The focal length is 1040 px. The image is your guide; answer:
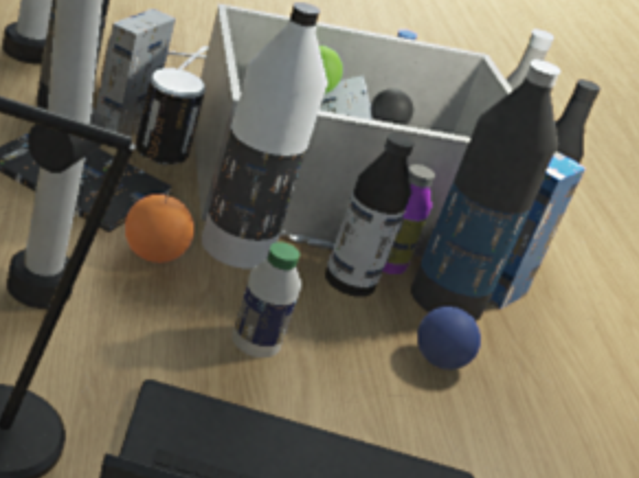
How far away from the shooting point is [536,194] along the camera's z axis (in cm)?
119.5

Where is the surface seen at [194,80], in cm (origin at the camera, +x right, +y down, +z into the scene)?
(-16.4, -20.9, 135.1)

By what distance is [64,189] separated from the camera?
99.2 cm

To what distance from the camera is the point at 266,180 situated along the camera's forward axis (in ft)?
3.80

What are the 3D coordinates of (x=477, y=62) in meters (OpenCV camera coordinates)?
(0.224, -0.256, 1.540)

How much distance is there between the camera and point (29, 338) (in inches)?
39.83

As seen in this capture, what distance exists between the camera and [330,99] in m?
1.42

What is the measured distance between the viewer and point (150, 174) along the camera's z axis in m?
1.34

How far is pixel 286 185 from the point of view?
1.18 metres

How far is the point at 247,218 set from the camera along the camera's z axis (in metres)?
1.18

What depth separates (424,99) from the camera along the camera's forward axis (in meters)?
1.56

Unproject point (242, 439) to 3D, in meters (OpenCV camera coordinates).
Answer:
(-0.072, 0.183, 0.971)
